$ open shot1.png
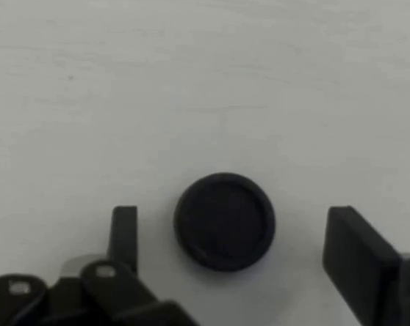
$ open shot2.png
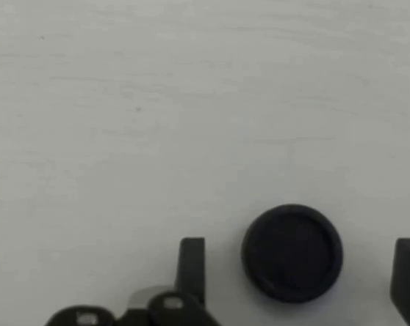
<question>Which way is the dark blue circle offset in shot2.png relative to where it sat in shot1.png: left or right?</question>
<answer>right</answer>
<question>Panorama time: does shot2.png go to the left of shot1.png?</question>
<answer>yes</answer>
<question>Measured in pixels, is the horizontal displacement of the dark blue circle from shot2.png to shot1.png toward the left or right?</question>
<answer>left</answer>
